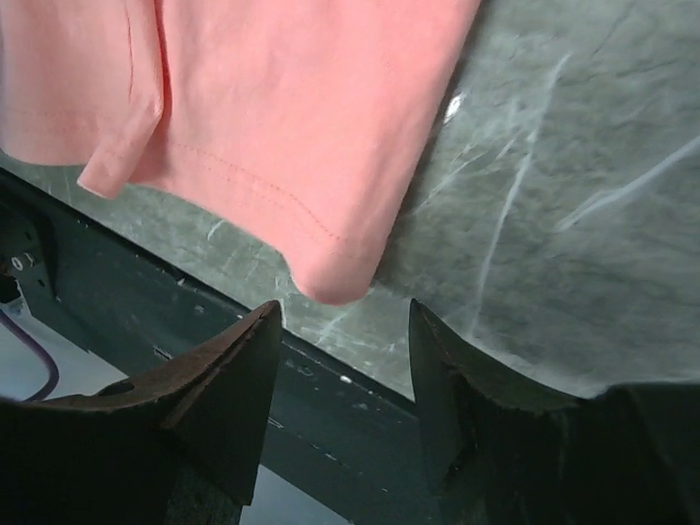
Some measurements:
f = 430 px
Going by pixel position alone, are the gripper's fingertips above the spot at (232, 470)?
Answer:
yes
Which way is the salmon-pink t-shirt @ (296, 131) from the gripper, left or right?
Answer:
left
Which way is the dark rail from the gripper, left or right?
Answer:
left
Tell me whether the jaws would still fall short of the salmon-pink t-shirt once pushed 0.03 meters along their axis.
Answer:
yes
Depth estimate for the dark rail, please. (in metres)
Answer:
0.248
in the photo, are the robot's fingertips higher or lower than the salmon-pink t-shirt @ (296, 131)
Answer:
lower
